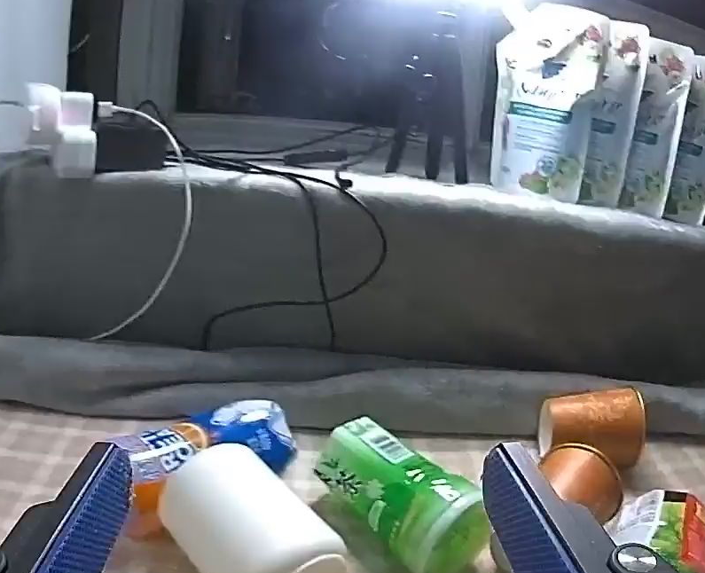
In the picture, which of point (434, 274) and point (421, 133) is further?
point (421, 133)

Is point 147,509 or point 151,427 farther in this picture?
point 151,427

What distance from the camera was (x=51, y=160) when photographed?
40.7 centimetres

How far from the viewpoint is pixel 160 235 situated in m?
0.430

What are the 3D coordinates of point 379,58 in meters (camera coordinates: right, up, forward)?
(0.068, 0.511, 1.156)

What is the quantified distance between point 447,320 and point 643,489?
0.233 meters

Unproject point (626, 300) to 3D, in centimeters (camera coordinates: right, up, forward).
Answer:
(26.6, -1.1, 48.3)

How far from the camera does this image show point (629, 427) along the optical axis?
0.397 m

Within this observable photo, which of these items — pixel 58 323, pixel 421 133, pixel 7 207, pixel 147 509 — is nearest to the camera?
pixel 147 509

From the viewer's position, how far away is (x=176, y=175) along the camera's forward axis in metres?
0.424

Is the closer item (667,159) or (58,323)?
(58,323)

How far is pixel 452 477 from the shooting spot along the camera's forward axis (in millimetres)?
312

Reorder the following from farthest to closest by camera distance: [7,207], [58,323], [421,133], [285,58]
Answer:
[285,58] → [421,133] → [58,323] → [7,207]

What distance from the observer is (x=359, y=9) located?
110.4 centimetres

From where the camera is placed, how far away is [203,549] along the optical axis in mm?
253

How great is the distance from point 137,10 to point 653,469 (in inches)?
45.84

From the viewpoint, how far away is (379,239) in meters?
0.445

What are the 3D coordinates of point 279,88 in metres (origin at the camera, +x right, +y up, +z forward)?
(-0.157, 0.445, 1.163)

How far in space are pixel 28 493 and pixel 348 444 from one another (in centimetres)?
22.7

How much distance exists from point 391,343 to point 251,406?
0.161 metres

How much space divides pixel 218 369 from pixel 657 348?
0.435 metres

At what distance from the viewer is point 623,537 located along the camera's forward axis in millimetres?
258

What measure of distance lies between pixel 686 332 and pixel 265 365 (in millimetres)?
433
